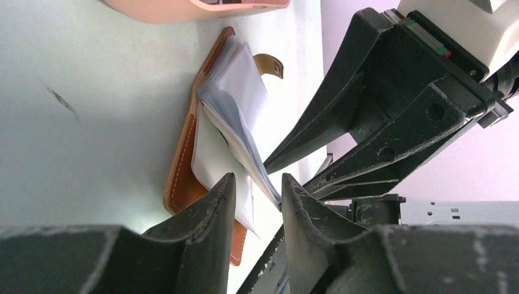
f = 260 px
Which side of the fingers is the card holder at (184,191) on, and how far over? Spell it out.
Left: four centimetres
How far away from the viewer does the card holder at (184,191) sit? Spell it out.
Fifteen centimetres
